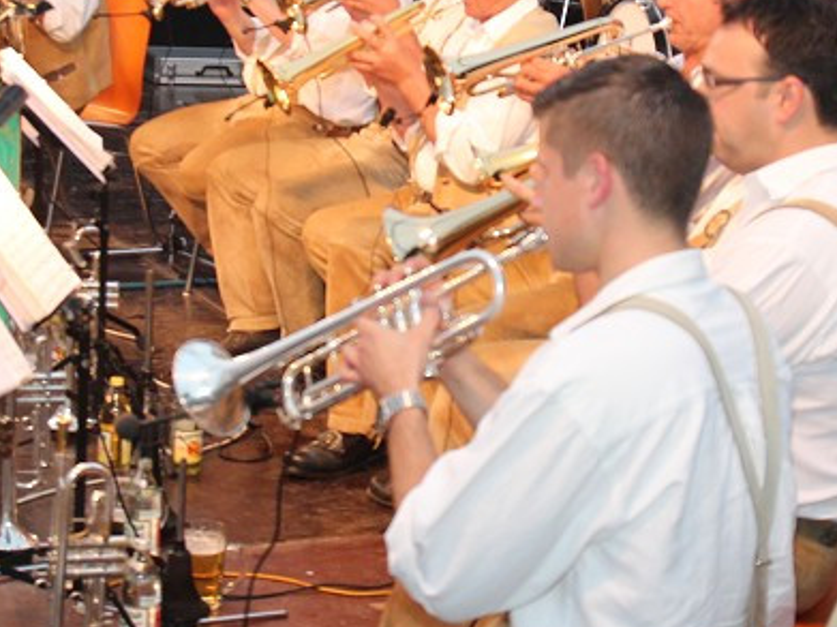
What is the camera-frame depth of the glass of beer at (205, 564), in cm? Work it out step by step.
Edge pixels: (199, 525), (219, 608)
True span parallel to the image plane: about 20.9 cm
Apparent span = sqrt((219 - 199)^2 + (608 - 525)^2) = 85 px
Focal length: about 2060 px
Distance = focal length * true span / apparent span = 2060 * 20.9 / 85 = 506.5 cm
